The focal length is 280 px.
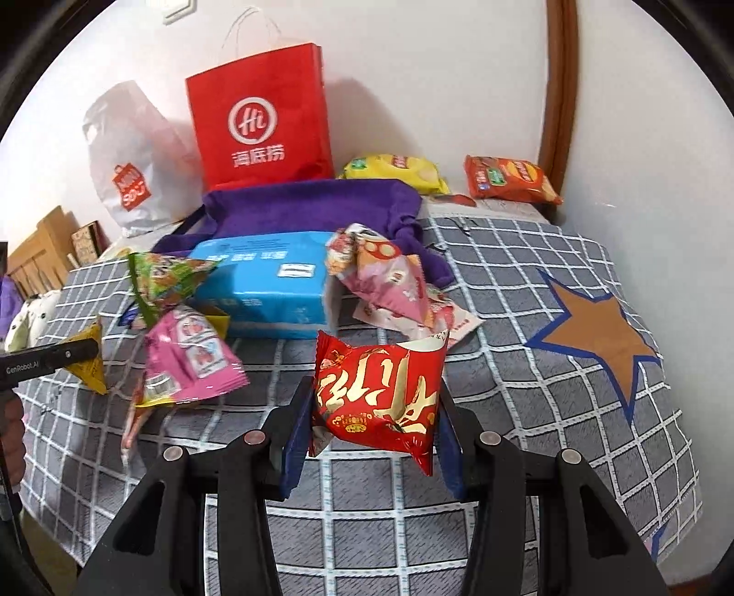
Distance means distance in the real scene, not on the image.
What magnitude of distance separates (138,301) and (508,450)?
26.2cm

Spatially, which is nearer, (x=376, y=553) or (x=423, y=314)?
(x=376, y=553)

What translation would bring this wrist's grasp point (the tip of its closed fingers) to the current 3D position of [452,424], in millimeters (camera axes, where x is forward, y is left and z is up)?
(-47, -24, 1)

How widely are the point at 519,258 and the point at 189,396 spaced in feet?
1.171

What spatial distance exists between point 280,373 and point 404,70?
1.826 ft

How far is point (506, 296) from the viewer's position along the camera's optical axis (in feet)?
0.854

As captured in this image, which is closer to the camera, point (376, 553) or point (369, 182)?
point (376, 553)

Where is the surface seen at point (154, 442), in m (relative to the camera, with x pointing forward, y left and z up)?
(0.146, 0.161, -0.096)

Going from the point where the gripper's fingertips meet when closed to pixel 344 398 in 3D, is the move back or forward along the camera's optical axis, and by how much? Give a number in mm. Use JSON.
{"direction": "back", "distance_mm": 34}

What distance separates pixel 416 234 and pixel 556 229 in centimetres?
25.5

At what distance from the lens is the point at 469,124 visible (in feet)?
1.519

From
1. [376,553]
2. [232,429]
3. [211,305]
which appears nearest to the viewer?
[376,553]

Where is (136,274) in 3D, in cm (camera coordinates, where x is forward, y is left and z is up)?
(16.7, 19.0, 3.1)

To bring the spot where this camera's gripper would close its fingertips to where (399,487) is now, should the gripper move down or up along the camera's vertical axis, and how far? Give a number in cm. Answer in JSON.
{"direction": "down", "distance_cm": 6.7}

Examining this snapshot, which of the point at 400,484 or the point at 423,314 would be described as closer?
the point at 400,484

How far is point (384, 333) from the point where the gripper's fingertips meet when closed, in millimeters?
106

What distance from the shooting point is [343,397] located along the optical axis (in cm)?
9.6

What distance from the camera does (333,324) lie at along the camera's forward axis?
22.1 centimetres

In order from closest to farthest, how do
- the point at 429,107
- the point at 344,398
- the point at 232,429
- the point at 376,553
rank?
the point at 344,398, the point at 376,553, the point at 232,429, the point at 429,107

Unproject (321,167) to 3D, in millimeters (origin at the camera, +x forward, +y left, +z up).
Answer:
(415, 84, 237)

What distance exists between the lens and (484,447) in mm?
70

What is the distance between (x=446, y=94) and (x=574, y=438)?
587mm

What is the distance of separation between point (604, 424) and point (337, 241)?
0.252m

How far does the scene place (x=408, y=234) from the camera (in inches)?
10.69

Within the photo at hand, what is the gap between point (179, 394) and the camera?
15.2 centimetres

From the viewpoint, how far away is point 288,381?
7.94 inches

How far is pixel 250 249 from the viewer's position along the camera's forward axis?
22.3cm
